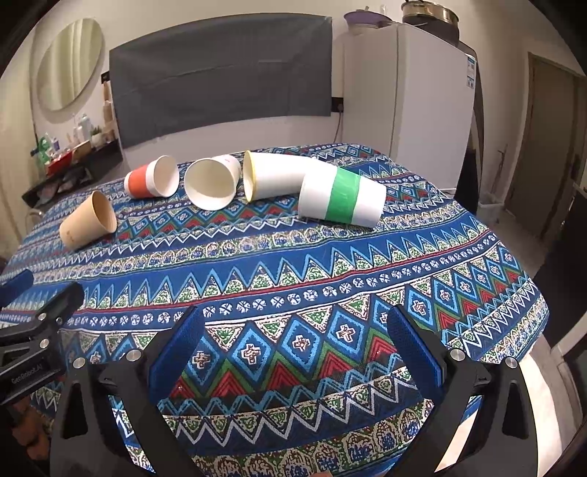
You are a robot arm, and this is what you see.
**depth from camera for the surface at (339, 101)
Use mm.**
1019 mm

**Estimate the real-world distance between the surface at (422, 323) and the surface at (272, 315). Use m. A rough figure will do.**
0.12 m

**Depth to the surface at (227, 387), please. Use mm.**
122 mm

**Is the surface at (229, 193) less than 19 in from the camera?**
yes

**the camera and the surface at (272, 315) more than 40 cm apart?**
no

